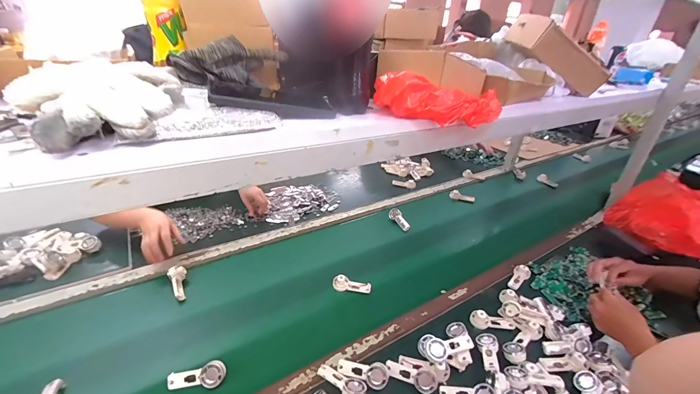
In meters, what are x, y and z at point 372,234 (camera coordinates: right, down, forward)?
(0.070, 0.119, 1.000)

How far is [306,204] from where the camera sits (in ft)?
3.560

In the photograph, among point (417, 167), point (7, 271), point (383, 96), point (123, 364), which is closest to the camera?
point (383, 96)

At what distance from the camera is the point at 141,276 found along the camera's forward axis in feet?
2.475

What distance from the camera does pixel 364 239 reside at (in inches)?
38.84

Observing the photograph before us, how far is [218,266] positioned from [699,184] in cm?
99.9

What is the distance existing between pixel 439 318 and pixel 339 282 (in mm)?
246

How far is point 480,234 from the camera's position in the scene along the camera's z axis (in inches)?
46.38

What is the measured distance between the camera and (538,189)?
4.438 ft

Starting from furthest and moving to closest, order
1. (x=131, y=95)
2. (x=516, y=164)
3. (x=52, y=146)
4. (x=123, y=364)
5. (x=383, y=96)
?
(x=516, y=164) → (x=123, y=364) → (x=383, y=96) → (x=131, y=95) → (x=52, y=146)

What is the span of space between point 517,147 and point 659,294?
777 mm

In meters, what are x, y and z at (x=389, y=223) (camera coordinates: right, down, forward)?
(0.129, 0.085, 1.029)

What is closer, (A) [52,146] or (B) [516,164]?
(A) [52,146]

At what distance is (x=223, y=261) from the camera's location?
83.7 cm

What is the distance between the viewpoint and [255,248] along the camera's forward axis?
89.1 cm

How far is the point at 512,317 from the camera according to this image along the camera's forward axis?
27.62 inches

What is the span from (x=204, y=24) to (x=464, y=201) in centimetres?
99.5

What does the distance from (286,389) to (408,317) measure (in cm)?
29.3

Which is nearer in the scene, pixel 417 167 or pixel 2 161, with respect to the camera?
pixel 2 161

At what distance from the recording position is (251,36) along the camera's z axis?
1.731 feet

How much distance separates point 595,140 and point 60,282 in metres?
2.593

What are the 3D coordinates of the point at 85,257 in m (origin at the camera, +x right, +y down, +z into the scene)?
(-0.662, 0.151, 0.787)
